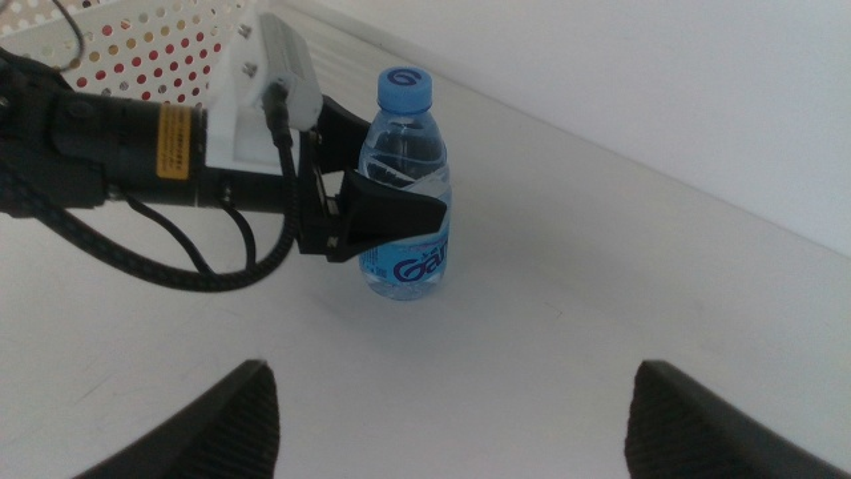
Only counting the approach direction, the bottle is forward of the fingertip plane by 251 millimeters.
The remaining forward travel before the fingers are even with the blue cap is 251 millimeters.
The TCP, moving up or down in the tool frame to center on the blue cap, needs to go 37 millimeters up.
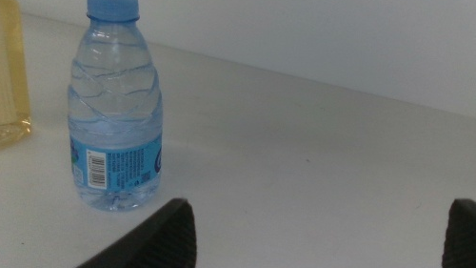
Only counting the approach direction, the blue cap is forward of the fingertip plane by 189 millimeters.
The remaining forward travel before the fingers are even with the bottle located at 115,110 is 186 millimeters.
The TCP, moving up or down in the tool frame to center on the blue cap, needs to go 39 millimeters up.
